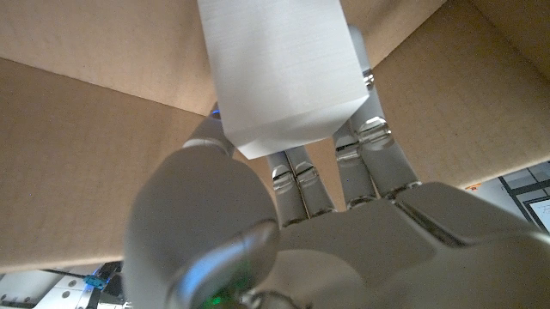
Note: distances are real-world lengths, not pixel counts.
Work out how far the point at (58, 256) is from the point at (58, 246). 0.2 in.
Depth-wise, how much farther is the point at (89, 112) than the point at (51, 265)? 1.7 in.
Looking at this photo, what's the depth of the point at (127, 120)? 6.7 in.
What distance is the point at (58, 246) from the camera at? 4.6 in.
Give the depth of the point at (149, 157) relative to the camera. 6.6 in.
